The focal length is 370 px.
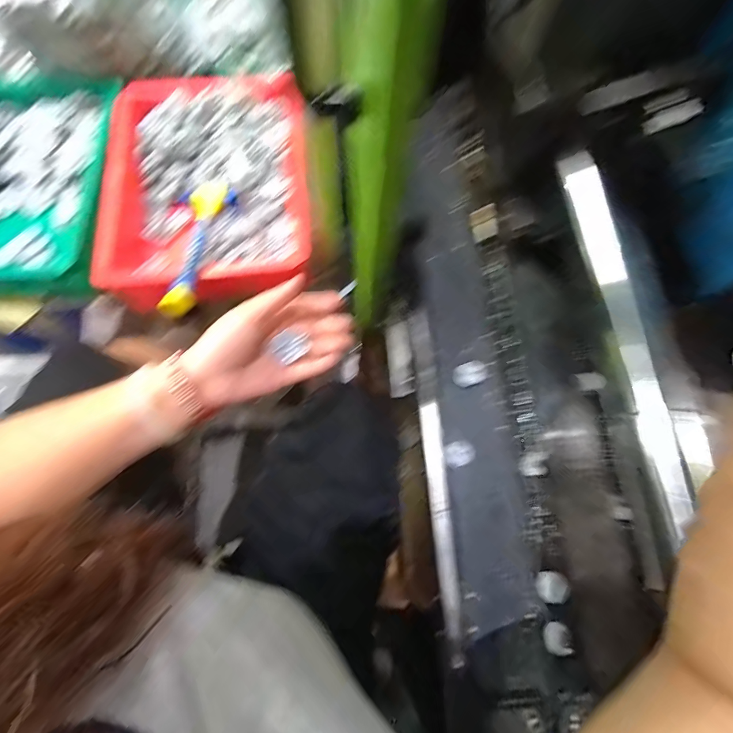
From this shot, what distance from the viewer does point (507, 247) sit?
551 millimetres

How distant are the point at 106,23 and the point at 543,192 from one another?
666mm

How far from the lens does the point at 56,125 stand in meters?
0.58

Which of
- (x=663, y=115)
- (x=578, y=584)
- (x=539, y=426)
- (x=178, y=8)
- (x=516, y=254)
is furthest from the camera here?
(x=178, y=8)

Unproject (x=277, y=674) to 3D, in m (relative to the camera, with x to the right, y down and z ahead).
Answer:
(-0.048, 0.164, 0.200)

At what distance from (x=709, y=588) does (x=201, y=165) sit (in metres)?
0.76

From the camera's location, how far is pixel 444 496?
0.38m

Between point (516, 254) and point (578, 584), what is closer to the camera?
point (578, 584)

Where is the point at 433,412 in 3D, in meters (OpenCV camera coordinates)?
(0.073, 0.051, 0.410)

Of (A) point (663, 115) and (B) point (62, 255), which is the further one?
(B) point (62, 255)

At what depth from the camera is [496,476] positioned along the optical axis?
1.536 ft

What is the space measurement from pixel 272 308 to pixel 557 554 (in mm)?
419

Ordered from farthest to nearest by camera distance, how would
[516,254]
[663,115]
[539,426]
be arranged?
[516,254] → [539,426] → [663,115]

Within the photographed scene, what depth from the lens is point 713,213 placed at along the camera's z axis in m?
0.38

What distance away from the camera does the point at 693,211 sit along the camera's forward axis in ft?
1.31

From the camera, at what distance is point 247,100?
576 millimetres

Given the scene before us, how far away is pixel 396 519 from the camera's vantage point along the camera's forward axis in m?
0.44

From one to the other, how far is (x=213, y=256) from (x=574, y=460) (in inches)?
22.21

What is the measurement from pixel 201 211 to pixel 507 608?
66.0cm

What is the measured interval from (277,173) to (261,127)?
73 mm

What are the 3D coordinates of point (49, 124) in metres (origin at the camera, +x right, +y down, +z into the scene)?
(-0.492, -0.376, 0.582)

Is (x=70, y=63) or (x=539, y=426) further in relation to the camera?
(x=70, y=63)

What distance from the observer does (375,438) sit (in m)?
0.46
